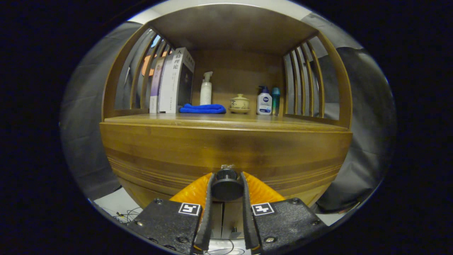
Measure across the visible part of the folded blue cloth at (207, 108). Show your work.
Physical size: about 14.0 cm
Opposite edges: (180, 108), (225, 108)
Size in the image = 225 - 180 = 45 px
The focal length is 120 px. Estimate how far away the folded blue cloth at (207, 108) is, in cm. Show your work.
Depth = focal length * physical size / size in the image = 120 * 14.0 / 45 = 37.3 cm
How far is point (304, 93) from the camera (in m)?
0.321
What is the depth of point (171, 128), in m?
0.133
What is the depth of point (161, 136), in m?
0.135
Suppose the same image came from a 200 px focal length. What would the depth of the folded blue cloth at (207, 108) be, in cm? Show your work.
Depth = focal length * physical size / size in the image = 200 * 14.0 / 45 = 62.2 cm
